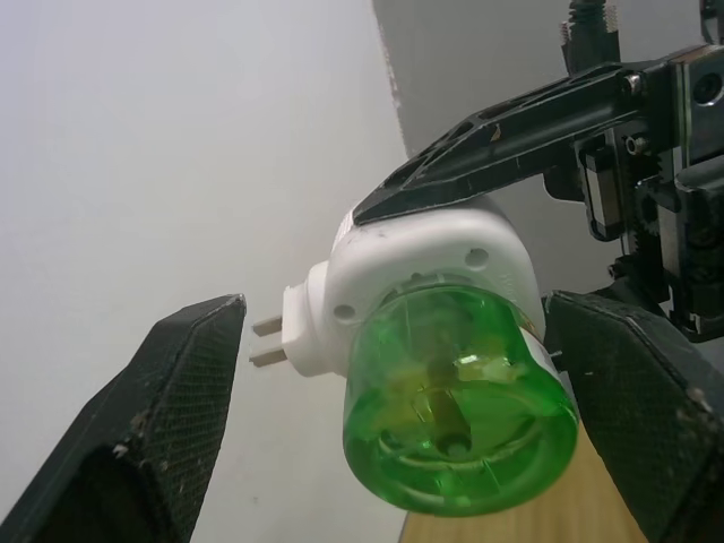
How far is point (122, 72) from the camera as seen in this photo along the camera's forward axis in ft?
0.732

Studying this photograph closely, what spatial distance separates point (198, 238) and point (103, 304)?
0.072 metres

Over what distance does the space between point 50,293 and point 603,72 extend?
0.661 ft

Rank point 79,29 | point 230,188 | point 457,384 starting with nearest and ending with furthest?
point 457,384
point 79,29
point 230,188

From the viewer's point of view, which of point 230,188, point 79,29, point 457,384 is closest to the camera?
point 457,384

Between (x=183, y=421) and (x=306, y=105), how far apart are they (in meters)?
0.387

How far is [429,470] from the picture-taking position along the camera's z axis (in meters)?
0.087

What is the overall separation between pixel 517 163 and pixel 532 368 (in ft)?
0.165

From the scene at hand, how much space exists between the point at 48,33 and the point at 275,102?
18.6cm

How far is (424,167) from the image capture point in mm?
107

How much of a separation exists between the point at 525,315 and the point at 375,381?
0.128 ft

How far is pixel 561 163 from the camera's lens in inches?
4.30

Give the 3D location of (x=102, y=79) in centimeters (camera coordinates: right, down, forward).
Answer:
(-12.3, -9.1, 21.1)

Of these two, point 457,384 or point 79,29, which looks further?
point 79,29

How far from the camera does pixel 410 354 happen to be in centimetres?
8.3

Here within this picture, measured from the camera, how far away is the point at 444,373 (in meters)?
0.078

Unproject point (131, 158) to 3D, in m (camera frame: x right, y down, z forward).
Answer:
(-0.113, -0.055, 0.220)

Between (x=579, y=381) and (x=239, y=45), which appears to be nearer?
(x=579, y=381)

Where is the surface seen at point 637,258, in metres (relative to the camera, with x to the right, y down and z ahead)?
(0.087, -0.004, 0.138)

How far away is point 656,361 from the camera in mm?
66

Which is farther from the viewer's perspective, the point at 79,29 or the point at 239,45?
the point at 239,45

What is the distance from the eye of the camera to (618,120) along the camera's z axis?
10.5 centimetres

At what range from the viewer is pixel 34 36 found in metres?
0.184
